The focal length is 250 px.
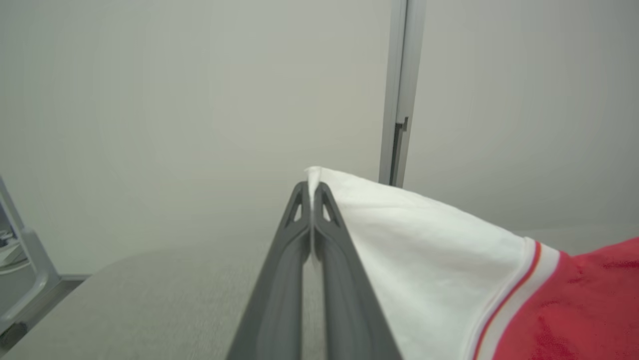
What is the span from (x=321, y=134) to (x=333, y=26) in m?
0.225

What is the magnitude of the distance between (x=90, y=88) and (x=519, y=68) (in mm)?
954

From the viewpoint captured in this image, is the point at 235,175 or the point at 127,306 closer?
the point at 127,306

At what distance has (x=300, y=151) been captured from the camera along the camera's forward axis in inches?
23.24

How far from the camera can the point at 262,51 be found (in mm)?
504

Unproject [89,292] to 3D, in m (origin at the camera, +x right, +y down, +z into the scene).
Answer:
(-0.307, 0.160, 0.308)

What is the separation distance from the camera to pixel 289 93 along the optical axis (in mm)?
538

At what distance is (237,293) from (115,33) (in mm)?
569

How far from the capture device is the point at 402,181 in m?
0.632

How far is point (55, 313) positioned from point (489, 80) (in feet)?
2.775

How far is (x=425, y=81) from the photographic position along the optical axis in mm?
538

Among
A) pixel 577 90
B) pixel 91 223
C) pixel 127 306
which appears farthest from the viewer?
pixel 91 223

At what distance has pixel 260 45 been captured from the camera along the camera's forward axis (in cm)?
50.0

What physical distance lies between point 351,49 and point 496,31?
0.312 meters

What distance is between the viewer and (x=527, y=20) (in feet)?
1.613

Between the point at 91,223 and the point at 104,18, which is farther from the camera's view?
the point at 91,223

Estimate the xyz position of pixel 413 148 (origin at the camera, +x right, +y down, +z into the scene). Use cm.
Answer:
(23.0, -5.8, 59.9)

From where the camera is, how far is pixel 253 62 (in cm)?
51.2

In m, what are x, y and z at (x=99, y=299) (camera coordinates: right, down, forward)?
(-0.280, 0.161, 0.295)

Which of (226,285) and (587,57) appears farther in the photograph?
(587,57)

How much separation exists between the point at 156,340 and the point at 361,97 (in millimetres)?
526

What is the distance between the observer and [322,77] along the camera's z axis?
0.528 metres

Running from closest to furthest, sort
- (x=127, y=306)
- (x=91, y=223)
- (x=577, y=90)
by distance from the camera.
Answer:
(x=127, y=306) < (x=577, y=90) < (x=91, y=223)
